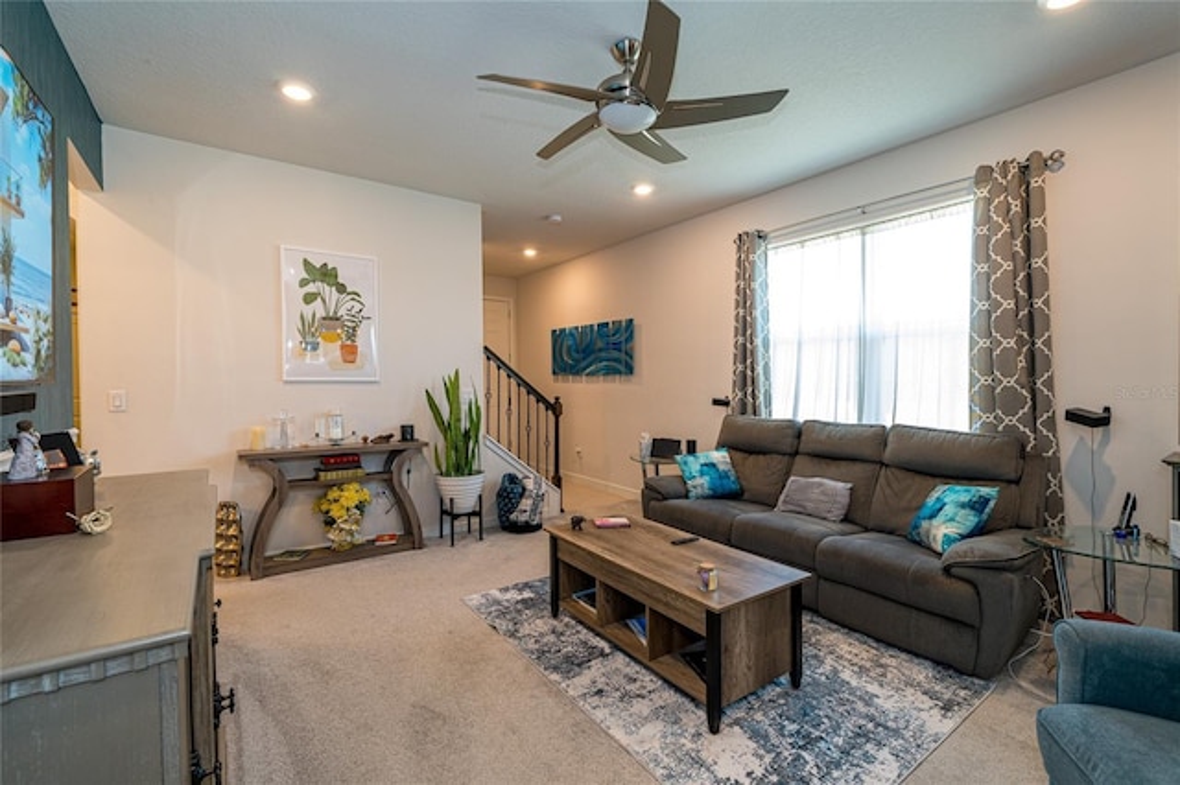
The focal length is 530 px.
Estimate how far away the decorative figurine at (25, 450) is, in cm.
140.6
